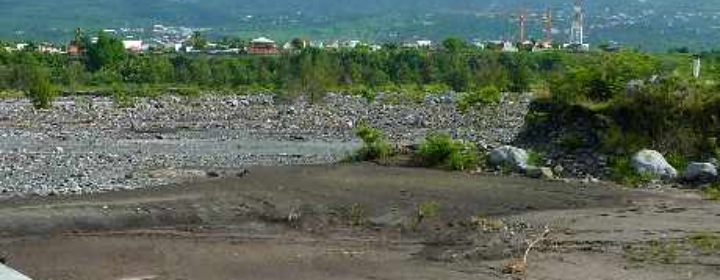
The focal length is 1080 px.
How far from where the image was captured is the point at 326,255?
12558mm

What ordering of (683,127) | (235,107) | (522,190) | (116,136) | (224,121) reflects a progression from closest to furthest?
(522,190), (683,127), (116,136), (224,121), (235,107)

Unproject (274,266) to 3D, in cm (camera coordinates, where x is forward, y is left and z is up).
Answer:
(1177, 94, -139)

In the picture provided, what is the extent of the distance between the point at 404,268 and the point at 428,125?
96.7ft

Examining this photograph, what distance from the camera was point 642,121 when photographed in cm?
2432

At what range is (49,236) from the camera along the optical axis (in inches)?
535

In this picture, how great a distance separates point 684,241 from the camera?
525 inches

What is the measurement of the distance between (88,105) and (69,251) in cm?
4137

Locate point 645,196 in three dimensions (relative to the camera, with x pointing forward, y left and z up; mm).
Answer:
(18708, -4934, -977)

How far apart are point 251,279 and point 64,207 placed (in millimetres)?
5699

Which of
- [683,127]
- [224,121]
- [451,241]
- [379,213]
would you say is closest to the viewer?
[451,241]

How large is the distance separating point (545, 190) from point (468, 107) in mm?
25681

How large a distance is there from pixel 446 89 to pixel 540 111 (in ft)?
138

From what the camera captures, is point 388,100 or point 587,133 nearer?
point 587,133

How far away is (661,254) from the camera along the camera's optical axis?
12.6 metres

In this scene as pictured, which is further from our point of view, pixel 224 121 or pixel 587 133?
pixel 224 121

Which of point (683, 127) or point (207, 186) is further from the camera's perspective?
point (683, 127)

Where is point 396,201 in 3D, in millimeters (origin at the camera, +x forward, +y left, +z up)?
(17318, -589, -982)

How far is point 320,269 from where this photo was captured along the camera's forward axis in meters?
11.6

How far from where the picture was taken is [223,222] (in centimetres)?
1539

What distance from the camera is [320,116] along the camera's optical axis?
45850 millimetres

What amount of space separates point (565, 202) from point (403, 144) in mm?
11824

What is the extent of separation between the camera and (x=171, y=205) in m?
15.9
